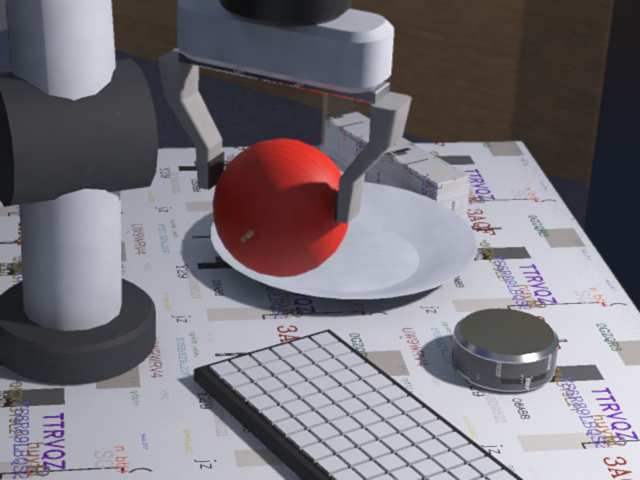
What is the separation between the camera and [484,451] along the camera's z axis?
117.8 centimetres

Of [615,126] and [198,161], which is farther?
[615,126]

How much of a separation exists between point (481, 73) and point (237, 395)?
2.87 meters

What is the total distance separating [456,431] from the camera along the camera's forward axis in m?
1.20

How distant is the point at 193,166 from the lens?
1.65m

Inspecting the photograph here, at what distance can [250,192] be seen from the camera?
2.715 ft

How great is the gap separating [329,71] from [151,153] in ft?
1.47

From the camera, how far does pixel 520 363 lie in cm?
126.2

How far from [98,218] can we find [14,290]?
0.13 m

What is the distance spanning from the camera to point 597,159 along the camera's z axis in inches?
122.16

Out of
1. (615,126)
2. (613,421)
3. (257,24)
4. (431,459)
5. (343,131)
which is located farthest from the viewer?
(615,126)

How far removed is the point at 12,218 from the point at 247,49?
768mm

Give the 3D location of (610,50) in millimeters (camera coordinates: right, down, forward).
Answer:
(546, -356, 3012)

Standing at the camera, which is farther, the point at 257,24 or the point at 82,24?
the point at 82,24

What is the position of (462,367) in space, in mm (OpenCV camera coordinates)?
(114, 102, 1286)

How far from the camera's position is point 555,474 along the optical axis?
1.18m

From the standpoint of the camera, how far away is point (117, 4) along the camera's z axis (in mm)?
4613
